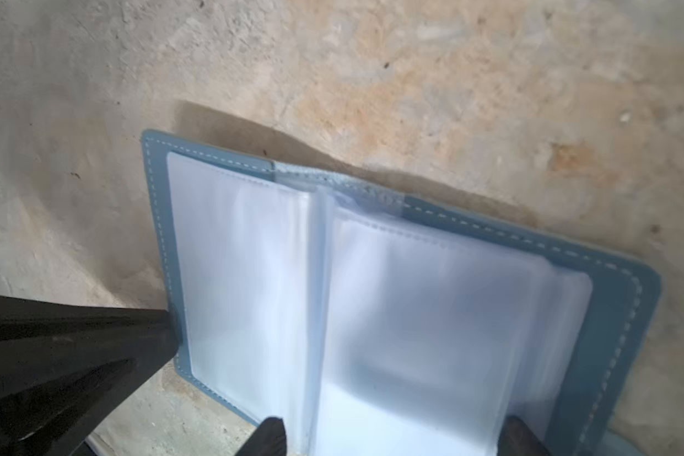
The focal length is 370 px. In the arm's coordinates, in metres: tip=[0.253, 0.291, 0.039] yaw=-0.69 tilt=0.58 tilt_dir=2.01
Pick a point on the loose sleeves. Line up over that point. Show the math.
Loose sleeves: at (417, 330)
Spot straight below the gripper: (404, 407)
Gap right in the image ≈ 0.004 m
Gap up in the image ≈ 0.023 m
Image right, in the arm's axes = (cos(yaw), sin(yaw)) = (cos(-0.69), sin(-0.69)) = (0.771, -0.637)
Image up, in the arm's axes = (-sin(yaw), cos(yaw)) = (0.637, 0.771)
Move = gap right × image right + gap up × image up = 0.004 × (0.771, -0.637) + 0.023 × (0.637, 0.771) = (0.018, 0.015) m
New position = tip + move = (0.253, 0.291) + (0.018, 0.015) = (0.271, 0.306) m
Distance to move = √(0.018² + 0.015²) = 0.023 m
Lined up before the move (within 0.02 m)? 0.023 ≥ 0.02, so no
